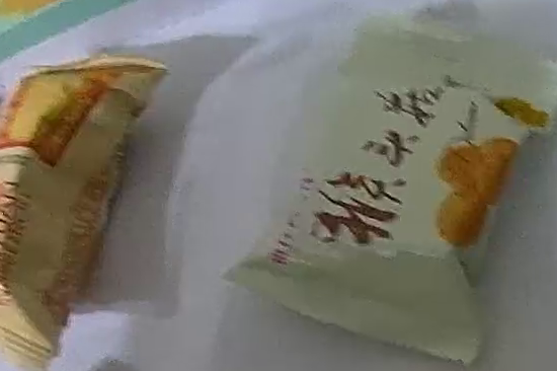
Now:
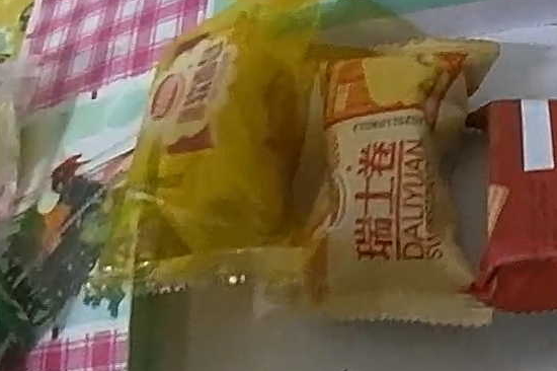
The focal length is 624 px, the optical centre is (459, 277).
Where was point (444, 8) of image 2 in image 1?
out of view
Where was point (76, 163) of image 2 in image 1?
out of view
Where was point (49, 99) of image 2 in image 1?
out of view
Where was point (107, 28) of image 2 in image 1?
out of view
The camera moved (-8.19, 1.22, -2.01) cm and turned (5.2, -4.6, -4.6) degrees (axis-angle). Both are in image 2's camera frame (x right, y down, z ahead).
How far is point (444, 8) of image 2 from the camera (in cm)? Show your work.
In image 1: out of view, so can't triangulate
Depth ≈ 22.1 cm
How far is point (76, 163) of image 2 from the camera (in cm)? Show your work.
In image 1: out of view, so can't triangulate
Depth ≈ 24.2 cm
